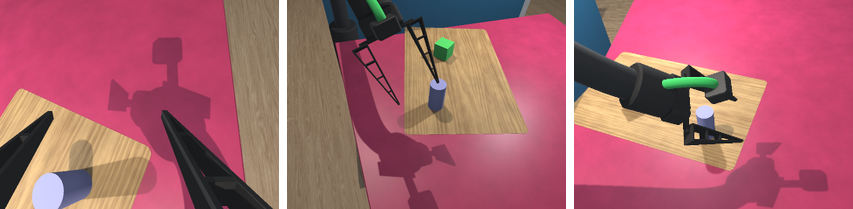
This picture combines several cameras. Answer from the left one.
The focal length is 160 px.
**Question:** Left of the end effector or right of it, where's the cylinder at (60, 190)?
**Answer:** Should be left.

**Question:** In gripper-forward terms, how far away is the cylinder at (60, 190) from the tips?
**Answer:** Roughly 11 mm ahead of the tips.

